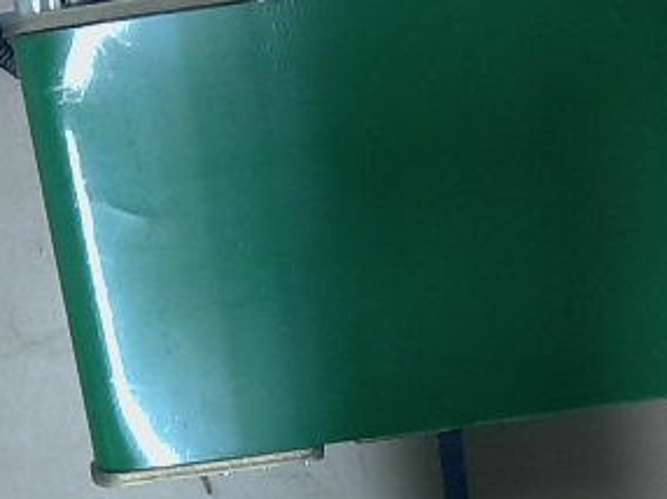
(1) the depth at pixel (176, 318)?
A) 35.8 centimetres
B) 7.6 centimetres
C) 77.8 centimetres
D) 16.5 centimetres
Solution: A
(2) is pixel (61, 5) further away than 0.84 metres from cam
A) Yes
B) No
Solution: B
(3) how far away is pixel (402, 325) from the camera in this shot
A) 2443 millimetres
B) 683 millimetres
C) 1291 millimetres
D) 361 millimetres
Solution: D
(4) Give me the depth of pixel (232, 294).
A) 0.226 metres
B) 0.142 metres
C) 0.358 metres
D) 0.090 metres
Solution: C
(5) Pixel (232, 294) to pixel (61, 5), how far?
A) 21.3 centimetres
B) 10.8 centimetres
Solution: B
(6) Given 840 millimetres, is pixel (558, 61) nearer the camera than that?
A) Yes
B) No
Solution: A
